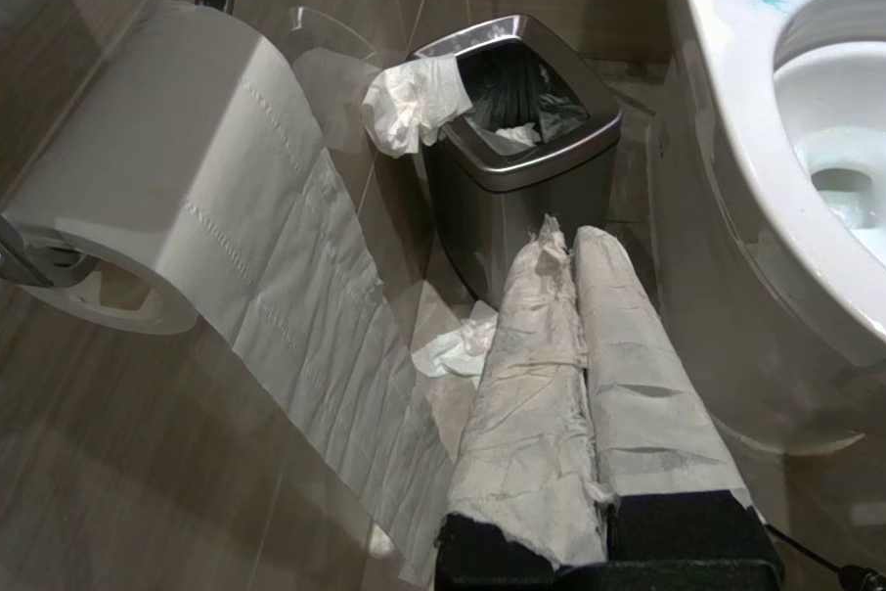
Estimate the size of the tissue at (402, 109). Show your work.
Real size ≈ 10.7 cm
Edges: (363, 123), (463, 89)
Size in the image = √((463 − 363)² + (123 − 89)²) = 106 px
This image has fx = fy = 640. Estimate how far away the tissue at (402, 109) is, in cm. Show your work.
Distance = focal length × real size ÷ size in the image = 640 × 10.7 ÷ 106 = 64.6 cm
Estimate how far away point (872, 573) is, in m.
0.535
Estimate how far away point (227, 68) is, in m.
0.224
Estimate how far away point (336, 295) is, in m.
0.319
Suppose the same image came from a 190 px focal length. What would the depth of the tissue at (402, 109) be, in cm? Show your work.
Distance = focal length × real size ÷ size in the image = 190 × 10.7 ÷ 106 = 19.2 cm
